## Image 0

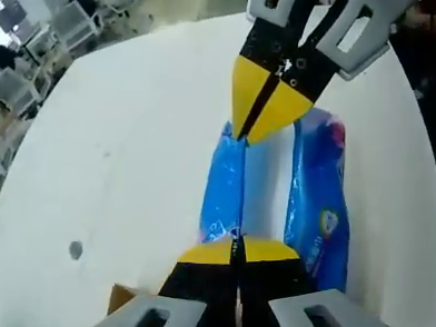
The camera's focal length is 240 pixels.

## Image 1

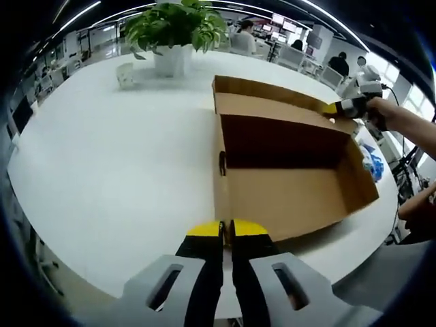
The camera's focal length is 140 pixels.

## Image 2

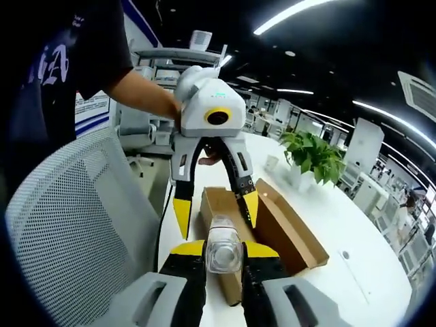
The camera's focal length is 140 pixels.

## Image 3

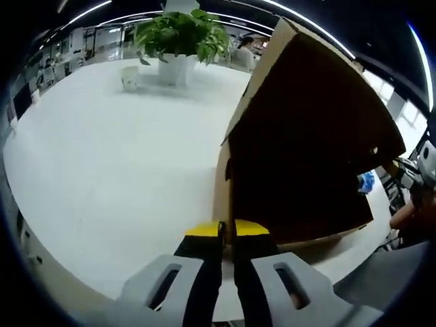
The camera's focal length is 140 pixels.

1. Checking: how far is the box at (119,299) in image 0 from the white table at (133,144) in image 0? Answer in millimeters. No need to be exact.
~296 millimetres
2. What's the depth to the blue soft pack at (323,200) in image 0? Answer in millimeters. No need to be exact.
Depth: 125 millimetres.
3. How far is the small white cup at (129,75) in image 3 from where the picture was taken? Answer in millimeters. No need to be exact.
I'd estimate 348 millimetres.
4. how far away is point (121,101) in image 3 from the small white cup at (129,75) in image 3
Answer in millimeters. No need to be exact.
Best guess: 104 millimetres.
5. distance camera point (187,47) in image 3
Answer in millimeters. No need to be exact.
About 346 millimetres.
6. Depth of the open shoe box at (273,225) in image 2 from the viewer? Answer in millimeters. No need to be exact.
Maybe 340 millimetres.
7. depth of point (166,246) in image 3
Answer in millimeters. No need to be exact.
Its depth is about 152 millimetres.
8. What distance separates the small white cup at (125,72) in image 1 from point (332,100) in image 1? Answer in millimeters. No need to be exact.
I get 1078 millimetres.
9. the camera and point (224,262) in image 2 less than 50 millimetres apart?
No.
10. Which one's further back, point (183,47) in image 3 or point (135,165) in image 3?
Point (183,47) in image 3 lies farther out.
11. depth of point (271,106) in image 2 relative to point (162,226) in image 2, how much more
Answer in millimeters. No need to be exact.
That's about 5236 millimetres.
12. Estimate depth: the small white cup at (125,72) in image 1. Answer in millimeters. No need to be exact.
It's roughly 330 millimetres from the lens.
